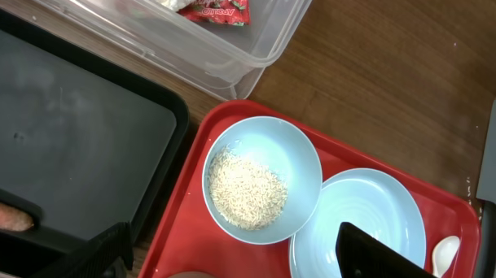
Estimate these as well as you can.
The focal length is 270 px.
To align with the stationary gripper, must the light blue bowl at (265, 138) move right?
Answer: no
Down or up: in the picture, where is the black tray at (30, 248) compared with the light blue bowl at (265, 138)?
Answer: down
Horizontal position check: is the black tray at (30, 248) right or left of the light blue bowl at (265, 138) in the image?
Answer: left
